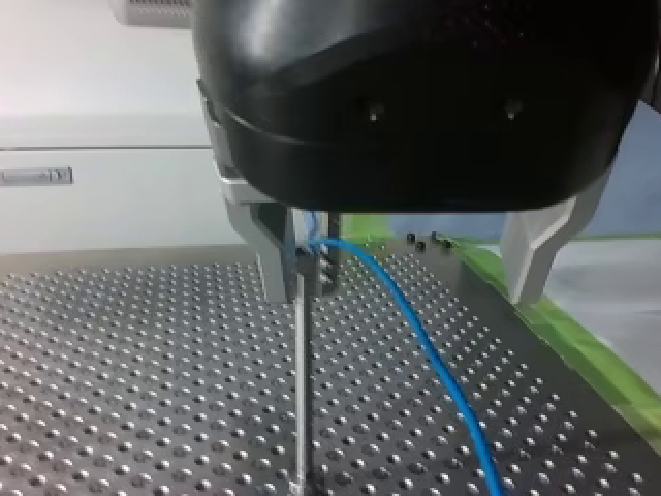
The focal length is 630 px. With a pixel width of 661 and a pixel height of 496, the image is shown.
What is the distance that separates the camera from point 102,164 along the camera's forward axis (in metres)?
1.065

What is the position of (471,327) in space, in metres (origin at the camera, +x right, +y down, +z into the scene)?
(0.113, 0.063, 0.494)

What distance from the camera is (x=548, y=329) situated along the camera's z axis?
0.490 metres

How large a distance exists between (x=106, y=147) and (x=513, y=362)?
0.836m

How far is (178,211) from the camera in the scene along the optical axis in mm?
1114

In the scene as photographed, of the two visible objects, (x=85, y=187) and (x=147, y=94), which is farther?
(x=147, y=94)

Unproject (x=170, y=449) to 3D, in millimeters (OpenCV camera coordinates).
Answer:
(-87, 109, 341)

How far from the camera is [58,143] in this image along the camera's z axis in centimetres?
104.8

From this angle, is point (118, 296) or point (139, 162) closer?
point (118, 296)

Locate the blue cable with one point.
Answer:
(432, 350)

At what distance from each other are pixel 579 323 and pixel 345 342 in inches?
7.72

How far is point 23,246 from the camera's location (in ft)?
3.537

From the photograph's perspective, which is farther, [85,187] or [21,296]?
[85,187]

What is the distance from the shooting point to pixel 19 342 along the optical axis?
1.509ft

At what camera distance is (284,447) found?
34.4 centimetres

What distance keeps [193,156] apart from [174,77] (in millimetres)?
276

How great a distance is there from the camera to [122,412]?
375 mm

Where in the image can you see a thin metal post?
(302, 393)

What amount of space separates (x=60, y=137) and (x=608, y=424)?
0.974 m
